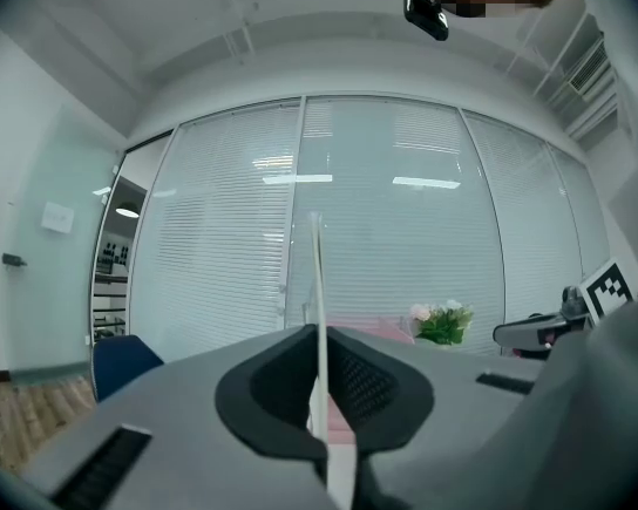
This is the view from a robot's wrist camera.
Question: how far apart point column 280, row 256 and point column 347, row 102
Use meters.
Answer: 1.112

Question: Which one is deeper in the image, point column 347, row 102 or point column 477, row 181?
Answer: point column 347, row 102

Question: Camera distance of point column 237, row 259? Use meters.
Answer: 0.820

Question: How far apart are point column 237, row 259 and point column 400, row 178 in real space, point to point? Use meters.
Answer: 0.917

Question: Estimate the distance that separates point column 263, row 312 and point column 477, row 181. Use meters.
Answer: 1.352

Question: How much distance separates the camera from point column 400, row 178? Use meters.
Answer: 0.811

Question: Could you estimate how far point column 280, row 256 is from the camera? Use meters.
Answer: 0.795

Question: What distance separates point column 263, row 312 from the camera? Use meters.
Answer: 0.759

